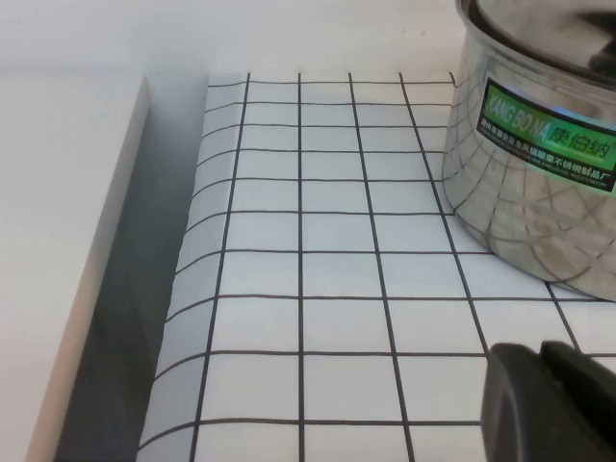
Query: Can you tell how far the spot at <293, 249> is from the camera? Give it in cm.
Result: 39.6 cm
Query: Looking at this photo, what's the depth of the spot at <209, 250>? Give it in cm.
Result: 39.7 cm
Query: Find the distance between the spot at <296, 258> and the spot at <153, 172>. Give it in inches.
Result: 13.5 in
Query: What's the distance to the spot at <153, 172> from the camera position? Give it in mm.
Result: 674 mm
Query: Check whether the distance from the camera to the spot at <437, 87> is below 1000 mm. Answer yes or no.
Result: Yes
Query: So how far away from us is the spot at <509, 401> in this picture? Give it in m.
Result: 0.094 m
